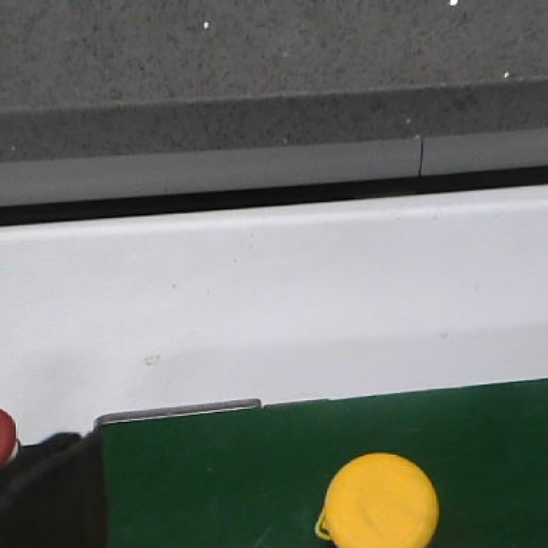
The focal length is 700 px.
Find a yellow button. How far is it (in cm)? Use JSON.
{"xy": [378, 517], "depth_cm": 24.9}
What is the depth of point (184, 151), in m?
0.445
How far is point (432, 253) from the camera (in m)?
0.465
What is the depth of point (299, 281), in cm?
45.5
